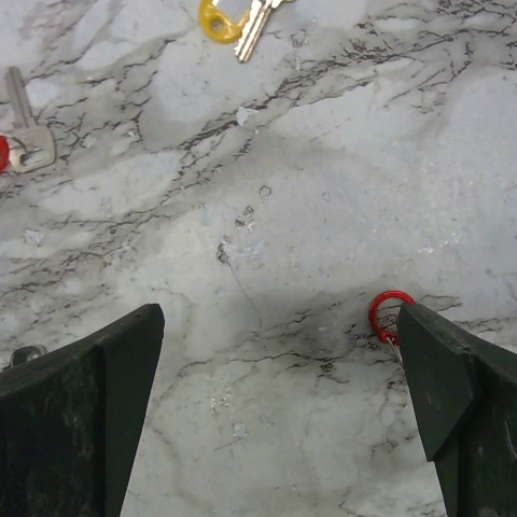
1. Suppose the red carabiner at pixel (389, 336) is moved to where the yellow plastic key tag at pixel (224, 22) now sits. Which way does it go in the image, right or left?
left
2. If I tell someone standing where the camera is to look left of the yellow plastic key tag at pixel (224, 22) to find the red carabiner, is that correct advice?
no
3. In pixel coordinates where y counts downward from the top row, which of the yellow plastic key tag at pixel (224, 22) or the red carabiner has the larger y value?
the red carabiner
